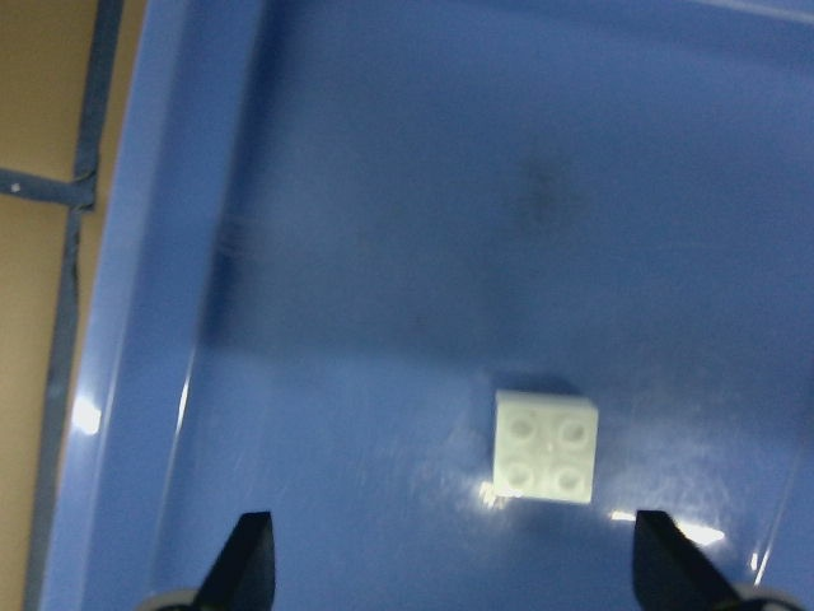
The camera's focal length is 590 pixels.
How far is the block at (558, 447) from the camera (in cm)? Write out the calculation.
True span ≈ 3.6 cm
Edges: (495, 442), (595, 451)
Span in pixels = sqrt((595 - 495)^2 + (451 - 442)^2) = 100 px
Depth = focal length * true span / span in pixels = 590 * 3.6 / 100 = 21.2 cm
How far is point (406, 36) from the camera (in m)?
0.224
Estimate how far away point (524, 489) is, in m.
0.220
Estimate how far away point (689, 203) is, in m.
0.216
